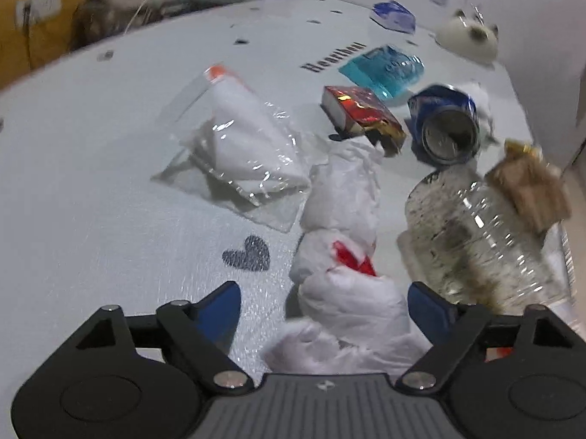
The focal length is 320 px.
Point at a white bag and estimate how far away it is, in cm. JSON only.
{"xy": [343, 200], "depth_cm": 15.4}
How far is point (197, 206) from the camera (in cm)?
20.0
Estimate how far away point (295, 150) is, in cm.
23.7
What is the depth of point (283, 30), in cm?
51.7
